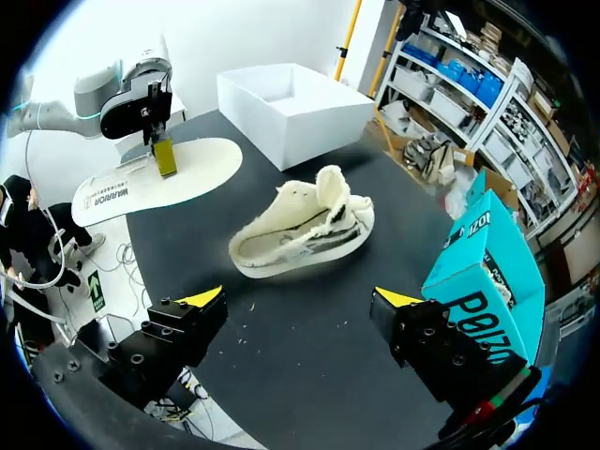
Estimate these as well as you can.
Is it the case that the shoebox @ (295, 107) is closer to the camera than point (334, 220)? No
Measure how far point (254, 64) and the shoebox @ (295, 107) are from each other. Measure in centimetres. 101.7
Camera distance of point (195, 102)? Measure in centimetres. 111.4
